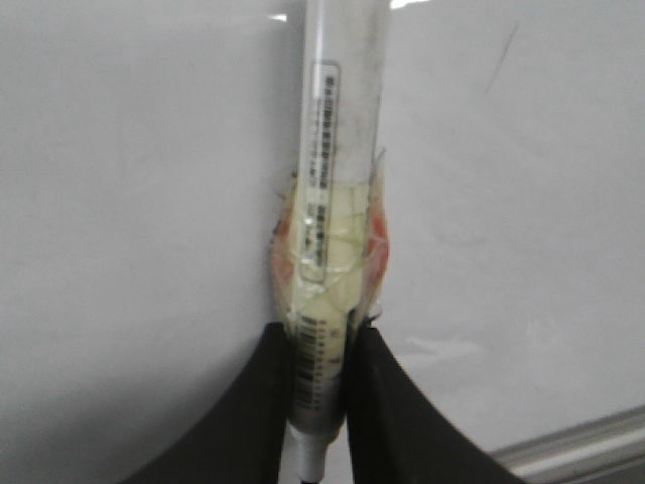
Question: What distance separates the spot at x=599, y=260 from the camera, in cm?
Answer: The depth is 15.0 cm.

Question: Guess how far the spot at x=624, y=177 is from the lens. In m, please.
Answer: I'd say 0.142 m.

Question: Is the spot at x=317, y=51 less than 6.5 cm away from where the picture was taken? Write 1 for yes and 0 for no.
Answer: 0

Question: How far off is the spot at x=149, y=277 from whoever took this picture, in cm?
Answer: I'd estimate 12.7 cm.

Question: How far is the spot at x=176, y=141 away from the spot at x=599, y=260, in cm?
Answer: It comes to 12.5 cm.

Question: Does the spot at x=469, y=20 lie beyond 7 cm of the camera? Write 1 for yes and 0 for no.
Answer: 1

